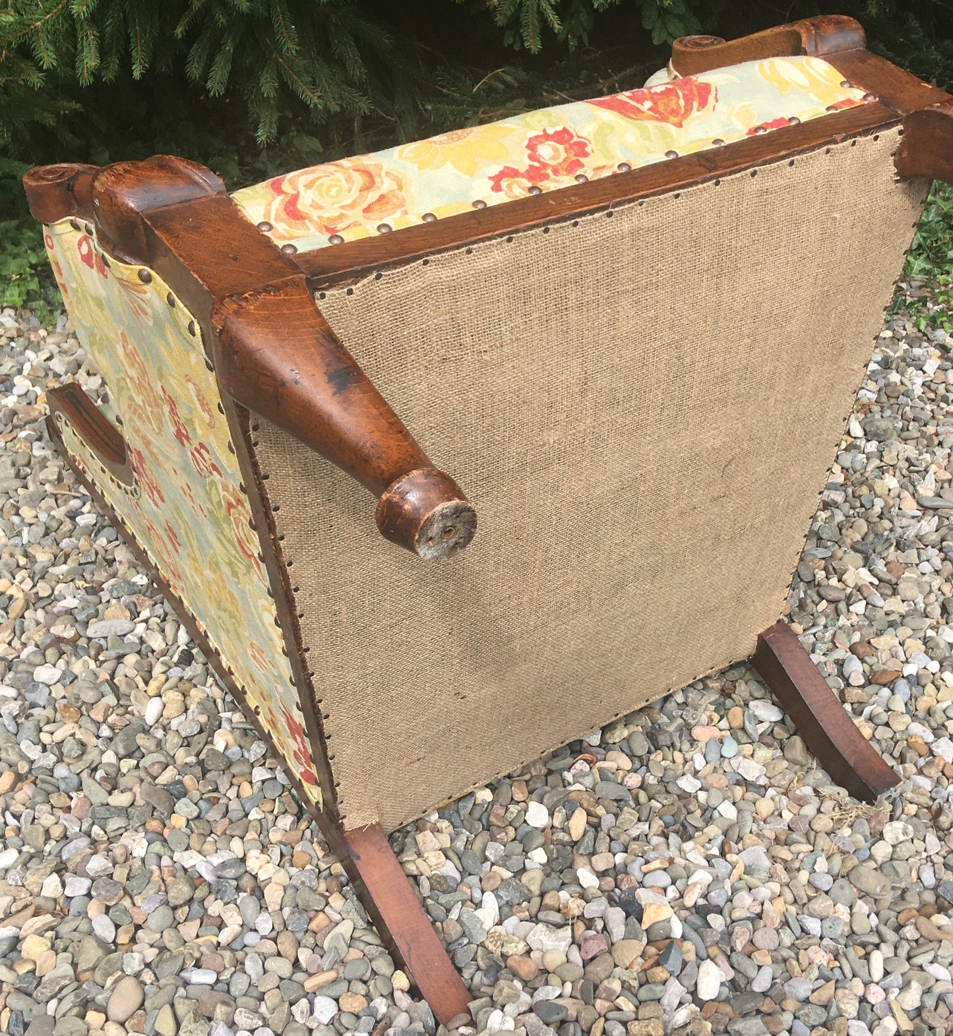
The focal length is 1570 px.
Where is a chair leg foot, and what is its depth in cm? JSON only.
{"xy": [404, 921], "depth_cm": 147.0}
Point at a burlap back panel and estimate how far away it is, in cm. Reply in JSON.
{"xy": [589, 467], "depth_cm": 130.5}
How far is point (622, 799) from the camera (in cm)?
164.3
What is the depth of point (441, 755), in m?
1.486
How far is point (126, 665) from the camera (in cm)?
180.4
